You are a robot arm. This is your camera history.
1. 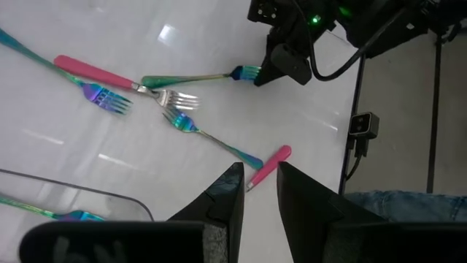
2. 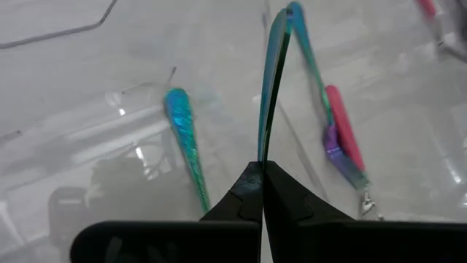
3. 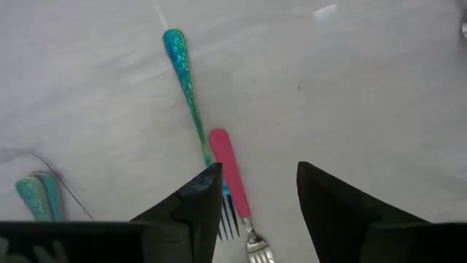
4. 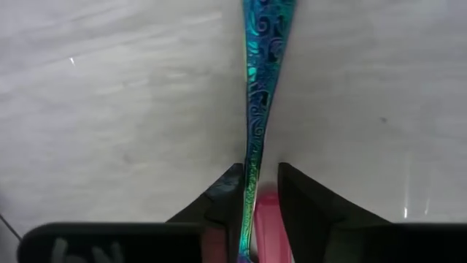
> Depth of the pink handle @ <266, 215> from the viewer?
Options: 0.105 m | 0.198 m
0.105 m
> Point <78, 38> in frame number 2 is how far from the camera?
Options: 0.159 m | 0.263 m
0.159 m
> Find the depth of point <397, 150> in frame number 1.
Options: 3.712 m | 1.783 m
1.783 m
